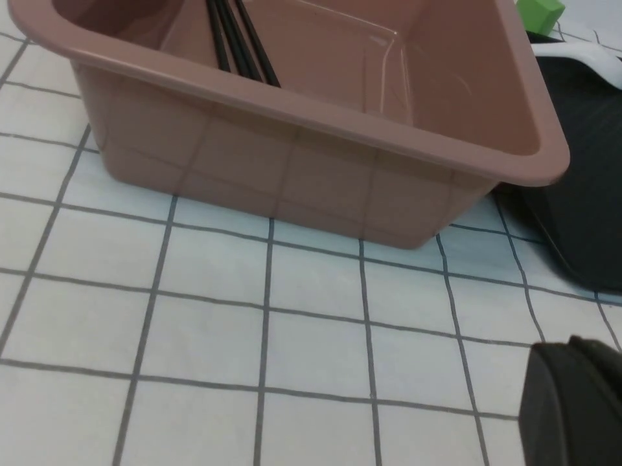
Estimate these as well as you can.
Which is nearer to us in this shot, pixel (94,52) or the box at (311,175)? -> Pixel (94,52) is in front.
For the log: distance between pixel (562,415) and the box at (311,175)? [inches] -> ~7.1 in
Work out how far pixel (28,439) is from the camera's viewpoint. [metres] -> Roughly 0.197 m.
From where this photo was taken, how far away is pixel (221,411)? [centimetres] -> It's roughly 22.1 cm from the lens.
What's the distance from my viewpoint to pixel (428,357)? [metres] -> I'd estimate 0.264 m.
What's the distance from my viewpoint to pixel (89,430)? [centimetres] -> 20.4 cm.
